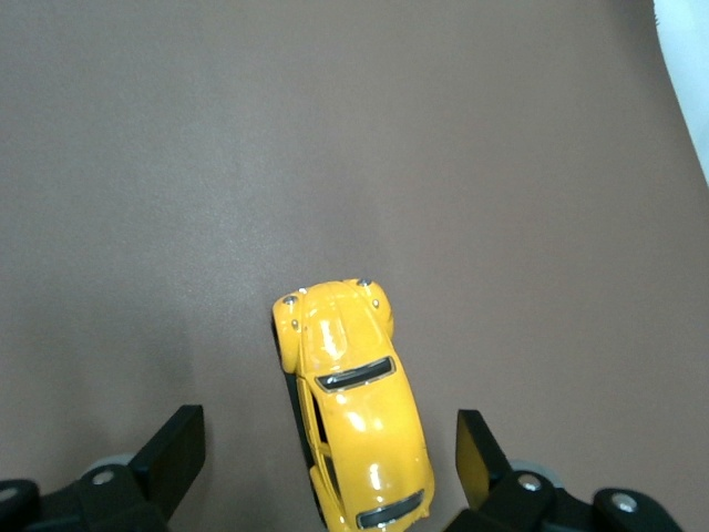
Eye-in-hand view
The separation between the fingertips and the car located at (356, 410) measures 2.5 centimeters.
